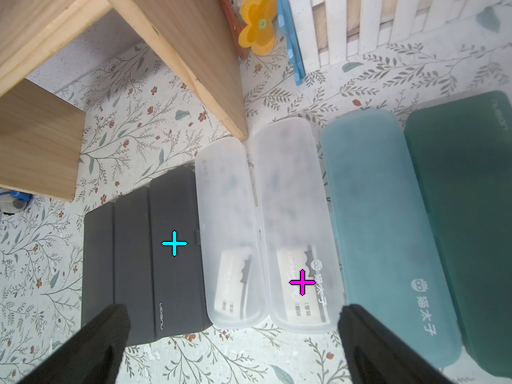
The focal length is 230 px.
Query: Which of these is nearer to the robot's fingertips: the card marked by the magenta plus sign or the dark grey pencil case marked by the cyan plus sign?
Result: The card
